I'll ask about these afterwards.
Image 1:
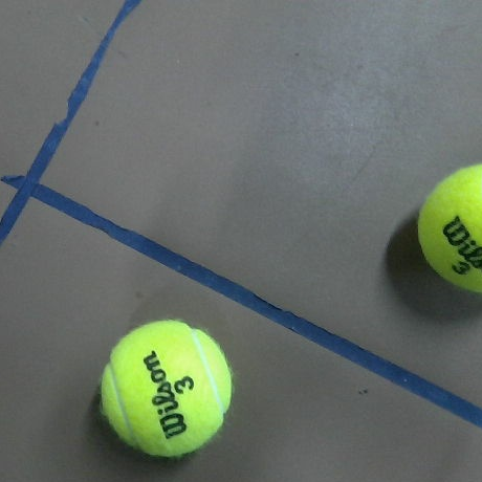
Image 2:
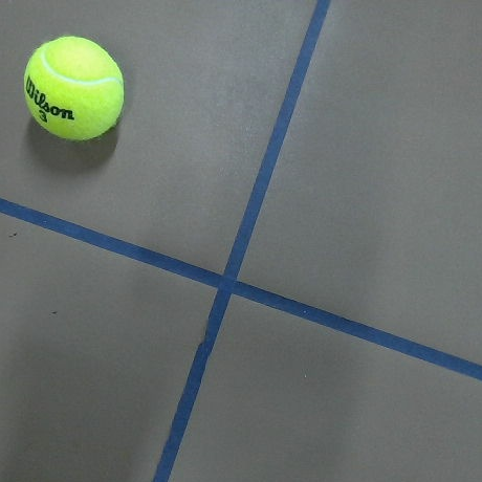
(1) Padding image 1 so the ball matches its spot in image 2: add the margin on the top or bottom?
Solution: bottom
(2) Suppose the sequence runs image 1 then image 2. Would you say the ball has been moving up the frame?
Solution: yes
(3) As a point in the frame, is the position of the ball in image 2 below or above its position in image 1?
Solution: above
